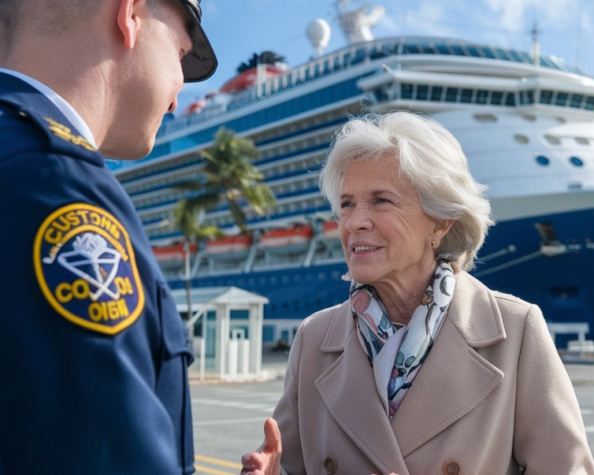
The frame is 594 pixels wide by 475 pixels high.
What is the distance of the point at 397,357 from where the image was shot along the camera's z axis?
244 cm

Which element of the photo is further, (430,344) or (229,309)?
(229,309)

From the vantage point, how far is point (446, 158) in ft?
8.27

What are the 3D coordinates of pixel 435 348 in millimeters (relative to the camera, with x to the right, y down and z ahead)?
(408, 327, 2395)

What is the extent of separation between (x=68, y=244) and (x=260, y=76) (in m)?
48.4

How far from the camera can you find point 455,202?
253cm

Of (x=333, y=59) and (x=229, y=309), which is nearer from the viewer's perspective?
(x=229, y=309)

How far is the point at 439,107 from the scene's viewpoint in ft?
103

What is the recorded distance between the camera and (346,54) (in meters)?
39.7

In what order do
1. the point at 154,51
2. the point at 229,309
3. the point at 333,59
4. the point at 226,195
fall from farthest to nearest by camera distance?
1. the point at 333,59
2. the point at 226,195
3. the point at 229,309
4. the point at 154,51

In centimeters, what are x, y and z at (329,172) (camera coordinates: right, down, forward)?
(11, -22, 271)

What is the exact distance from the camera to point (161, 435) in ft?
3.63

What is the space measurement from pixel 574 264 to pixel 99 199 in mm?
26835

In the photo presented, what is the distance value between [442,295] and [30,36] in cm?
151

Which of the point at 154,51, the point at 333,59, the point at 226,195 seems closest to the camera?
the point at 154,51

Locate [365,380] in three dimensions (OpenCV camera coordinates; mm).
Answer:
(205, 422, 2417)

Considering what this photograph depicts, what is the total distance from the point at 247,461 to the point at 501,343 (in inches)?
31.4

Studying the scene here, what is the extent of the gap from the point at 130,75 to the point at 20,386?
0.58 meters

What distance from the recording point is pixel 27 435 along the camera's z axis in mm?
1023

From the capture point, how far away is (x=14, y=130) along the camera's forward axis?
1191mm

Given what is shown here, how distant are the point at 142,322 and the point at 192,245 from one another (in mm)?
45266

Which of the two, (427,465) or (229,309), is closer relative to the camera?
(427,465)

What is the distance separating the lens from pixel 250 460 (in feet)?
7.24
